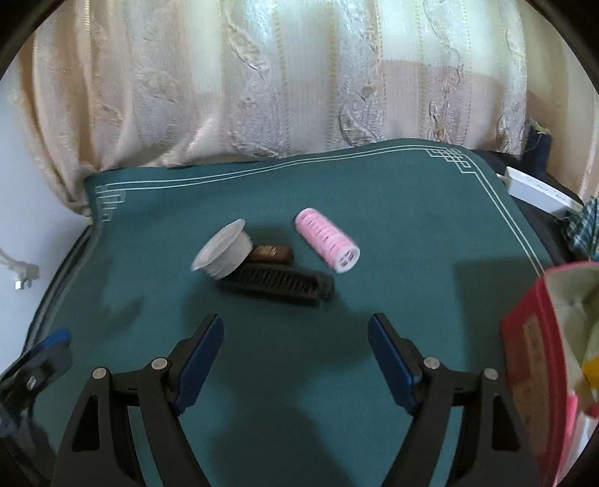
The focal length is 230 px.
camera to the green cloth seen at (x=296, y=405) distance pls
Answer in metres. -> 0.13 metres.
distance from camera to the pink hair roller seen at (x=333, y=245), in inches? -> Somewhere near 7 inches.
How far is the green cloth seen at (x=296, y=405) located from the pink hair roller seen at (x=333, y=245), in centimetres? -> Roughly 12 centimetres in a straight line.
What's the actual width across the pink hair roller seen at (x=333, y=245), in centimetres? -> roughly 3 centimetres
